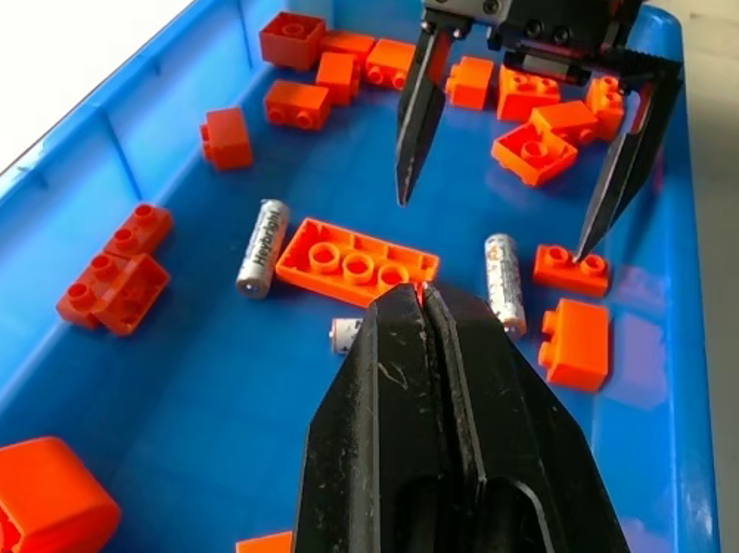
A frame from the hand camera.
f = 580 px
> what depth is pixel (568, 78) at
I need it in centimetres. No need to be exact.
It's 22 centimeters away.
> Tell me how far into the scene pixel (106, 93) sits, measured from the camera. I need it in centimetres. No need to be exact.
Its depth is about 22 centimeters.
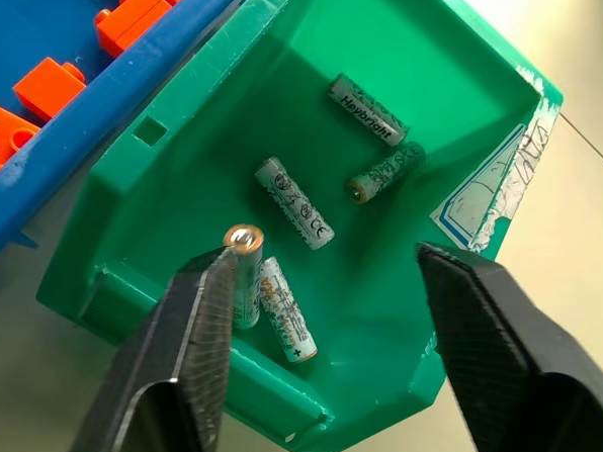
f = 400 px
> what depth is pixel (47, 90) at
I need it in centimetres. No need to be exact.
It's 14 centimeters away.
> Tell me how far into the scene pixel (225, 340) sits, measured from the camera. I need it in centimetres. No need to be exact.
Its depth is about 8 centimeters.
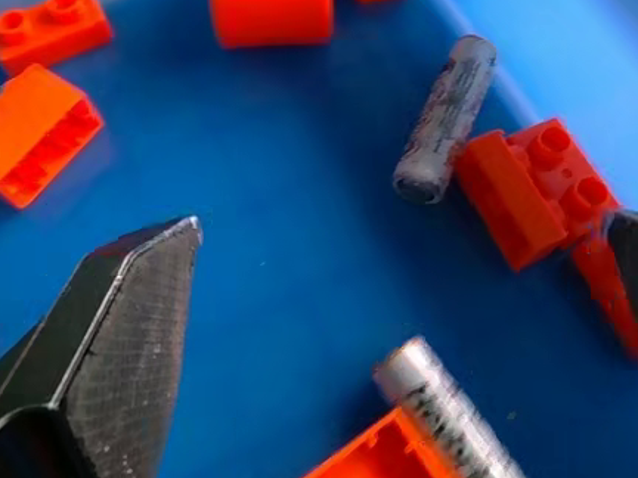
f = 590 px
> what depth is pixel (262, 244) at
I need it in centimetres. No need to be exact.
It's 16 centimeters away.
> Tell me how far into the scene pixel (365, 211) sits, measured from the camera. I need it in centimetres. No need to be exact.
Its depth is about 16 centimeters.
